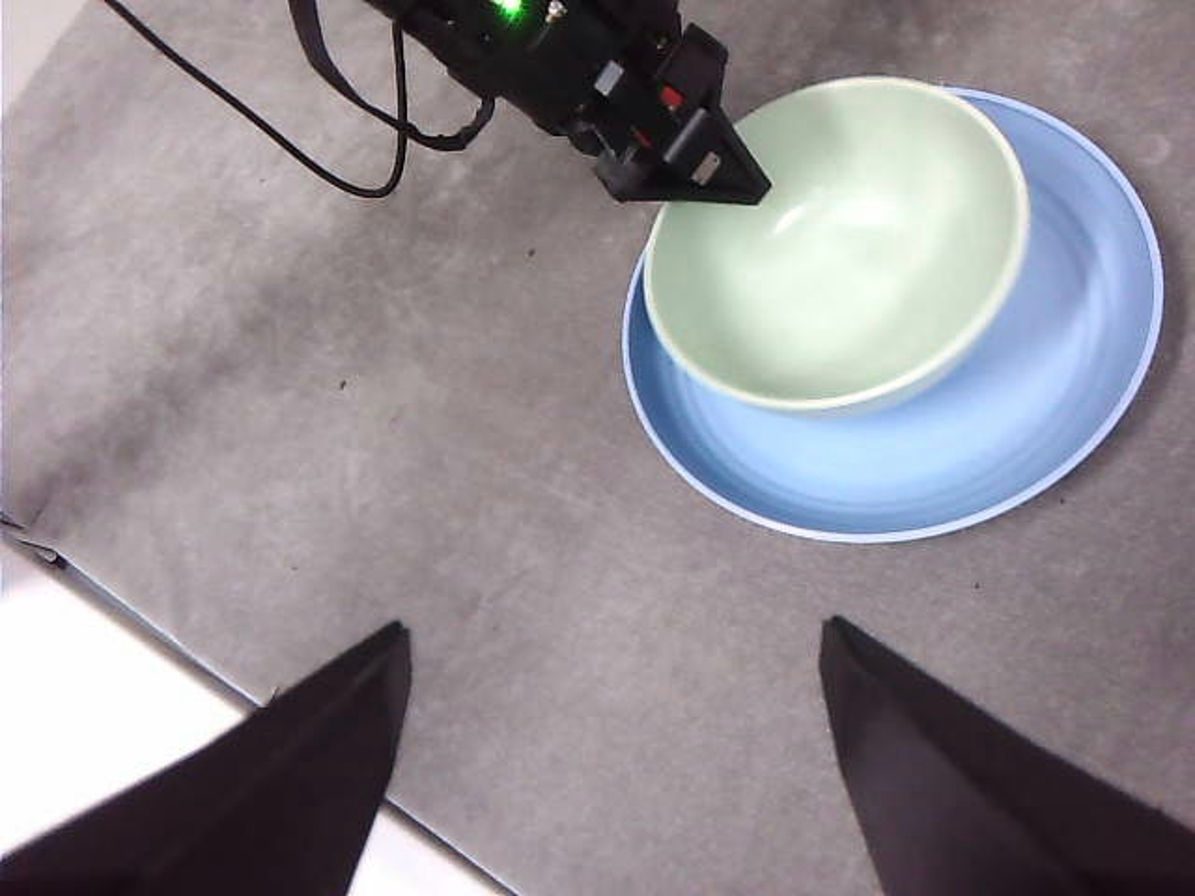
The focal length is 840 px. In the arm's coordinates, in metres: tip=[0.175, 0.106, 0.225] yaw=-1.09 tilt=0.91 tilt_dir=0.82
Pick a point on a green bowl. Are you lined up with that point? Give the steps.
Green bowl: at (831, 297)
Where the gripper would land if lowered vertically: (847, 781)
Offset right in the image ≈ 0.018 m
Offset up in the image ≈ 0.191 m
Image right, in the arm's axes = (cos(yaw), sin(yaw)) = (cos(-1.09), sin(-1.09)) = (0.462, -0.887)
Image up, in the arm's axes = (-sin(yaw), cos(yaw)) = (0.887, 0.462)
Move = offset right * image right + offset up * image up = 0.018 * (0.462, -0.887) + 0.191 * (0.887, 0.462) = (0.178, 0.072) m
New position = tip + move = (0.175, 0.106) + (0.178, 0.072) = (0.353, 0.178) m
Distance to move = sqrt(0.178^2 + 0.072^2) = 0.192 m
Lined up (within 0.02 m)? 0.192 >= 0.02, so no
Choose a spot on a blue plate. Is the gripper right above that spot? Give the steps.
Blue plate: at (936, 465)
Where the gripper would land if lowered vertically: (847, 781)
Offset right in the image ≈ 0.047 m
Offset up in the image ≈ 0.108 m
Image right, in the arm's axes = (cos(yaw), sin(yaw)) = (cos(-1.09), sin(-1.09)) = (0.462, -0.887)
Image up, in the arm's axes = (-sin(yaw), cos(yaw)) = (0.887, 0.462)
Move = offset right * image right + offset up * image up = 0.047 * (0.462, -0.887) + 0.108 * (0.887, 0.462) = (0.118, 0.008) m
New position = tip + move = (0.175, 0.106) + (0.118, 0.008) = (0.293, 0.114) m
Distance to move = sqrt(0.118^2 + 0.008^2) = 0.118 m
Lined up (within 0.02 m)? 0.118 >= 0.02, so no
